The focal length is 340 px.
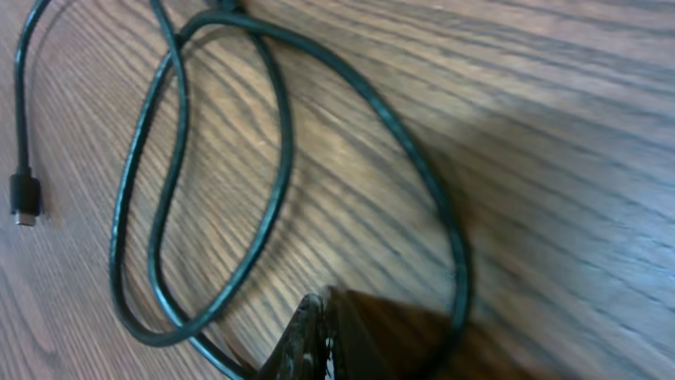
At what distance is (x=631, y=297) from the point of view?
0.237 ft

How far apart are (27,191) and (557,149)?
0.241 metres

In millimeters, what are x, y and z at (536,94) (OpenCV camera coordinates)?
(51, -24, 85)

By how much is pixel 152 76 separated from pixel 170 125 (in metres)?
0.029

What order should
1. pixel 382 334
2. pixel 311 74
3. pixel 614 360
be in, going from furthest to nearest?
pixel 311 74, pixel 382 334, pixel 614 360

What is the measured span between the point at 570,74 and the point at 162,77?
0.149 metres

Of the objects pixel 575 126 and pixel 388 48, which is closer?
pixel 575 126

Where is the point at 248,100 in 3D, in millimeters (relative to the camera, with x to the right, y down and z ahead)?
(-32, -32, 127)

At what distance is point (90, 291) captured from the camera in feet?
0.506

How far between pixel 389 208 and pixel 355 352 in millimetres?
44

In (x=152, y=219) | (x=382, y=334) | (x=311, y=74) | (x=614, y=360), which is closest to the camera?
(x=614, y=360)

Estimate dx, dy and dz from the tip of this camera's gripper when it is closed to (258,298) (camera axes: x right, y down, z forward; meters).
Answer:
(-0.025, 0.002, 0.019)

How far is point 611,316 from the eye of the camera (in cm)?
7.3

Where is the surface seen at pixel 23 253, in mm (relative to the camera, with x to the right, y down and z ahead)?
(-169, 36, 184)

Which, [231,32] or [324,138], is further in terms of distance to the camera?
[231,32]

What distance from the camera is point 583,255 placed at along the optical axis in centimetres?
7.7

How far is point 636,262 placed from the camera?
7.3 cm

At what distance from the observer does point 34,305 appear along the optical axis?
0.173m

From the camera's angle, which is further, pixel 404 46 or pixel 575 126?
pixel 404 46

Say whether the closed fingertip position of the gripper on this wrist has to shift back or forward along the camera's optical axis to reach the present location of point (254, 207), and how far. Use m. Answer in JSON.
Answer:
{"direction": "forward", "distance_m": 0.024}

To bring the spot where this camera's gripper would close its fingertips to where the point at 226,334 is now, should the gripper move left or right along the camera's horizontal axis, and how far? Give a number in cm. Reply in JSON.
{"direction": "left", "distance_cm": 3.7}

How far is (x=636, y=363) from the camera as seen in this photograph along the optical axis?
0.232 feet

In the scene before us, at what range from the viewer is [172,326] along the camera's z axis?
129 millimetres

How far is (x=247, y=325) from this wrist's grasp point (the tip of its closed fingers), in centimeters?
3.7

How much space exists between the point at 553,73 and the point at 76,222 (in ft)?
0.666

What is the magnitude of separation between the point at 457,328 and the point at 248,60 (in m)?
0.113

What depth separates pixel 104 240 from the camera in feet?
0.506
